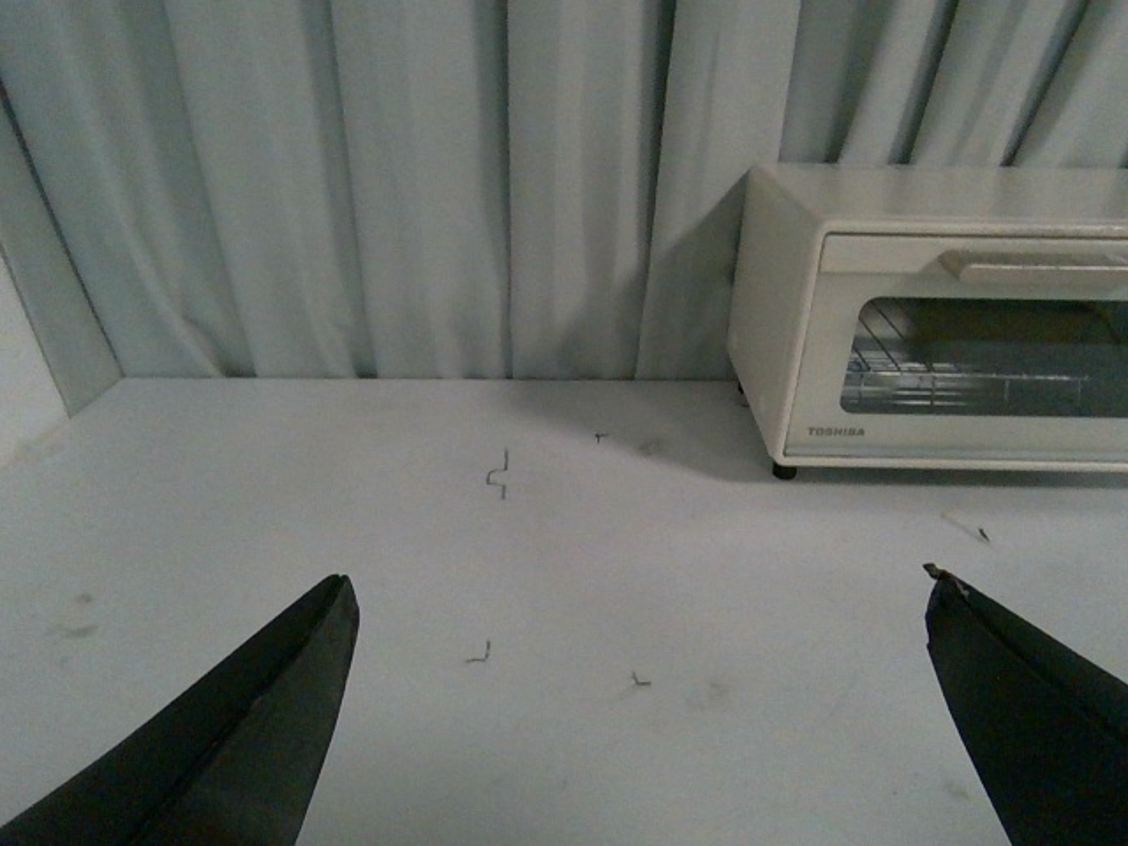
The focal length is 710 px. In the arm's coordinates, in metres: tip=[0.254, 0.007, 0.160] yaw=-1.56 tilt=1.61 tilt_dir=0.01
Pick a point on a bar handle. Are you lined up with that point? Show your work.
Bar handle: pixel (977, 268)
Where the gripper would land, going straight down: below the picture
Offset right in the picture ≈ 0.241 m
Offset up in the picture ≈ 0.336 m
Picture right, in the arm's axes = (cos(yaw), sin(yaw)) = (cos(-1.56), sin(-1.56)) = (0.011, -1.000)
Picture up, in the arm's axes = (-sin(yaw), cos(yaw)) = (1.000, 0.011)
Move = offset right × picture right + offset up × picture up = 0.241 × (0.011, -1.000) + 0.336 × (1.000, 0.011) = (0.339, -0.237) m
New position = tip + move = (0.254, 0.007) + (0.339, -0.237) = (0.593, -0.230) m
Distance to move = √(0.339² + (-0.237)²) = 0.414 m
Lined up (within 0.02 m)? 0.414 ≥ 0.02, so no
